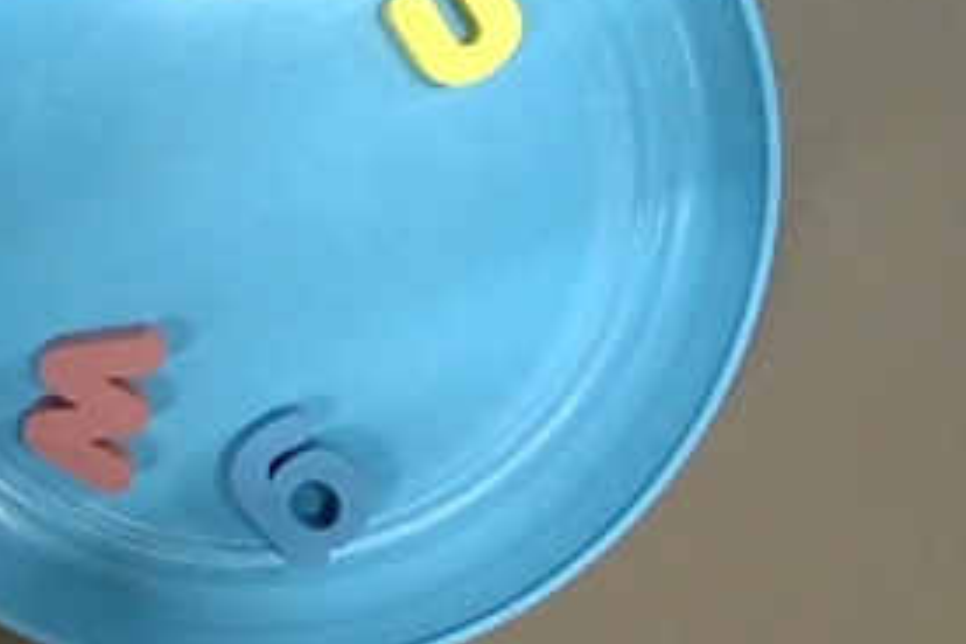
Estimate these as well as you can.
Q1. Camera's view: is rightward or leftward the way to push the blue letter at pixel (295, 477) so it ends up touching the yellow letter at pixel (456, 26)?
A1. rightward

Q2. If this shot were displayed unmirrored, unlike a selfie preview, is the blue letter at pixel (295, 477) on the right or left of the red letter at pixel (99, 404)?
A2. right

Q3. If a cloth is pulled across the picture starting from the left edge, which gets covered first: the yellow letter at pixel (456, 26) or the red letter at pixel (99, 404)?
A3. the red letter

